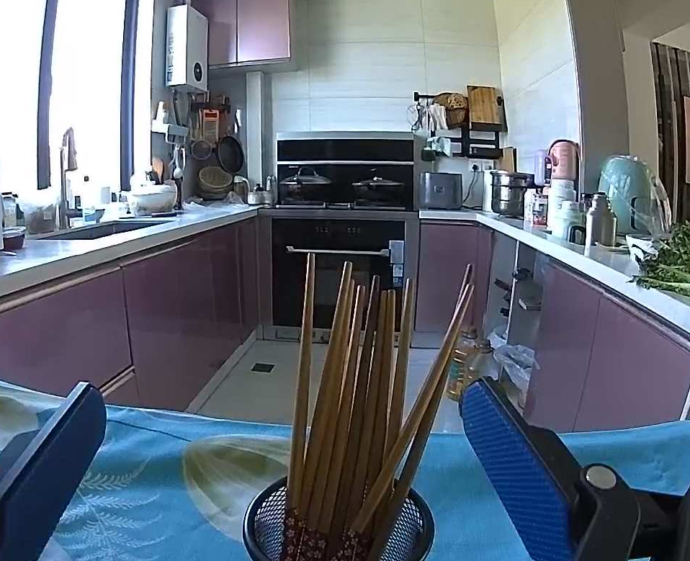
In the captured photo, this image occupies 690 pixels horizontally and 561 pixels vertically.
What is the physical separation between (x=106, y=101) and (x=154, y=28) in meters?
0.53

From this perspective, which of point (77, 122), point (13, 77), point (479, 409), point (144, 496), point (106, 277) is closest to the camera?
point (479, 409)

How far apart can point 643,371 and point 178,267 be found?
4.657 feet

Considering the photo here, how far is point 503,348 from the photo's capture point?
171.6 cm

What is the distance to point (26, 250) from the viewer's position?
0.94 m

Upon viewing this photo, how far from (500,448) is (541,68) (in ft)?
7.73

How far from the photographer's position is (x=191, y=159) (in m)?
2.58

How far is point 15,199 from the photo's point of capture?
120.2cm

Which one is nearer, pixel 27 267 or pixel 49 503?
pixel 49 503

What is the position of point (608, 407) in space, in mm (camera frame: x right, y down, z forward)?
(580, 273, 807)

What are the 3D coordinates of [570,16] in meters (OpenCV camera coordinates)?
(1.002, -1.082, 1.455)

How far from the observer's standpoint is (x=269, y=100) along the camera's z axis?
2802 millimetres

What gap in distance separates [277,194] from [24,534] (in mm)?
2642

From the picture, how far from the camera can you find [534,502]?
0.266 feet

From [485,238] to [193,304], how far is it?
1486 mm

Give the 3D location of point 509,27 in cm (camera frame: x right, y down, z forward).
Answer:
(109.9, -156.4, 232.8)

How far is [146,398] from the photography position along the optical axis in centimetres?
124.8

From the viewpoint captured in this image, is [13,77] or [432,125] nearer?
[13,77]

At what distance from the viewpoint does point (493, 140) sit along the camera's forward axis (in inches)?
106.96

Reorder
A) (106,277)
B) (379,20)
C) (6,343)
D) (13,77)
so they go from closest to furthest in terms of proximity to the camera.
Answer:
(6,343), (106,277), (13,77), (379,20)

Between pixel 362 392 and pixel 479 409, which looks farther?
pixel 362 392

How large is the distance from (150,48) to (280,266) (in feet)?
4.83

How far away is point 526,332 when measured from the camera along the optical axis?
1.66 meters
